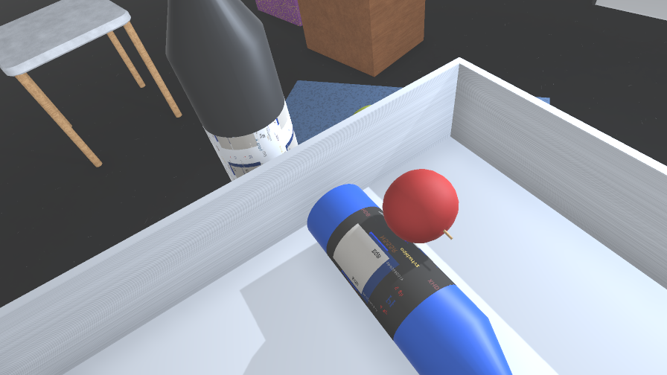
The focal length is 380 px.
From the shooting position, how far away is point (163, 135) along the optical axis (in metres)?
1.633

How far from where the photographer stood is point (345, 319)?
15.54 inches

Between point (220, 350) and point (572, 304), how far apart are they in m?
0.352

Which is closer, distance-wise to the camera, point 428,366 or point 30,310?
point 428,366

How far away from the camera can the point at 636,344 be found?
0.343 meters

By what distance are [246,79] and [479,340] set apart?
28.5 centimetres

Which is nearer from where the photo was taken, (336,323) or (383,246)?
(383,246)

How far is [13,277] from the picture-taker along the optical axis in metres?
1.262

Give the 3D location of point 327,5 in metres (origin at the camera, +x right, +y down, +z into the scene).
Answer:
(-0.023, -0.764, 1.613)

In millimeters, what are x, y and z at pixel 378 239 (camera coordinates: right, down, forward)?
(42, 49, 362)

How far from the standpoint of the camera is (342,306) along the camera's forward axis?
1.327 ft

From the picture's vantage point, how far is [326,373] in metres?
0.364

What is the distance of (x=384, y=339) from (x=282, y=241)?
16.7 centimetres

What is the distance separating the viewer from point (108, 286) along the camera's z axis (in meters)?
0.362

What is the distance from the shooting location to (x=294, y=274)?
1.432 ft

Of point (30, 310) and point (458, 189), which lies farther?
point (458, 189)

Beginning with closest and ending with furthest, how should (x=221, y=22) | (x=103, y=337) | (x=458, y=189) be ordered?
(x=221, y=22), (x=103, y=337), (x=458, y=189)

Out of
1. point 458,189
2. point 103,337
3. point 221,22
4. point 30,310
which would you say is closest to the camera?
point 221,22

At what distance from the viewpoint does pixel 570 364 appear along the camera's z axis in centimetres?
34.0

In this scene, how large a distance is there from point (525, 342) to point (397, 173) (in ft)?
0.794

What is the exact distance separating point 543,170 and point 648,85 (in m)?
1.407

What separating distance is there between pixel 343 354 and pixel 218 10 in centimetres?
32.4

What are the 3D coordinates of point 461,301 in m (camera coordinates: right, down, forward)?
(0.106, 0.095, 0.320)
